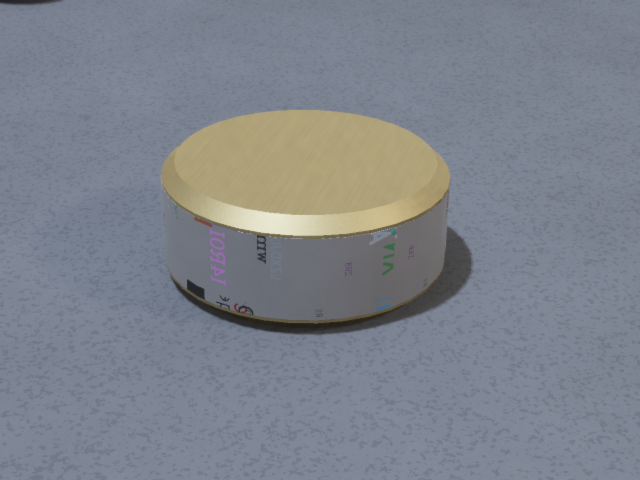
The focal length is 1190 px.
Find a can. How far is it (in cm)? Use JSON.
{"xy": [305, 217], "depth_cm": 31.4}
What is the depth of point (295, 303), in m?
0.322
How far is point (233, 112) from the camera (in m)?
0.475
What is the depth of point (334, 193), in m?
0.326
